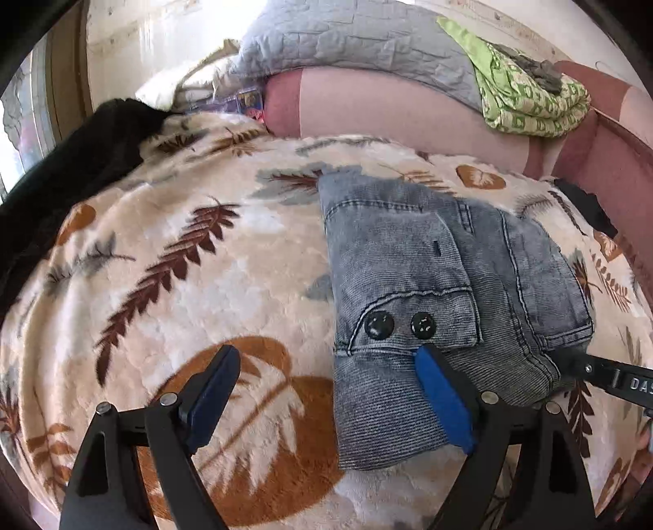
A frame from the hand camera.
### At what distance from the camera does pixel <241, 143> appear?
17.2in, roughly.

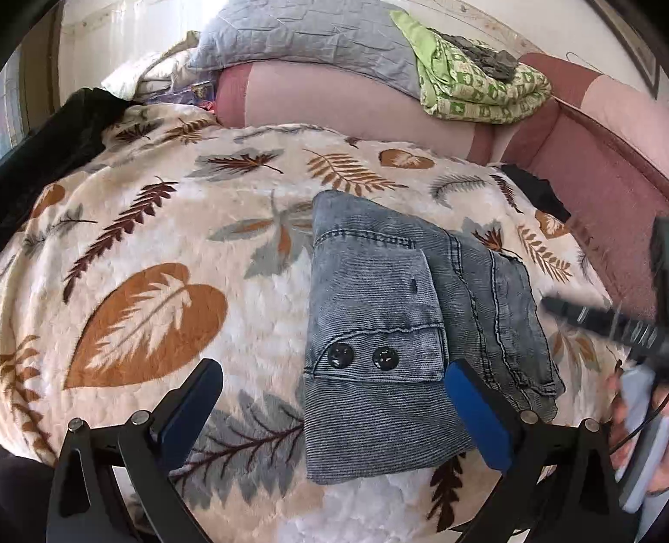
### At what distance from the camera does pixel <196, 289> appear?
8.3in, roughly.

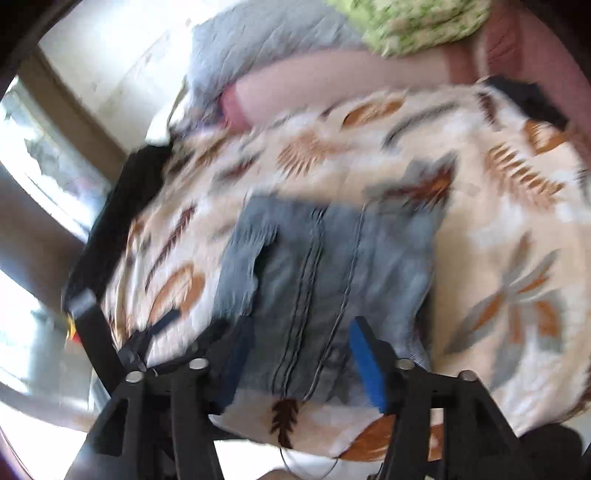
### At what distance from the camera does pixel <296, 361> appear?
6.9in, roughly.

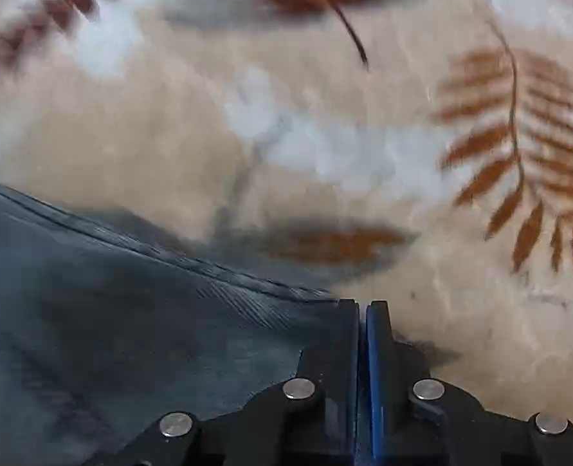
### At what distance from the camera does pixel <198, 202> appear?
6.3in, roughly.

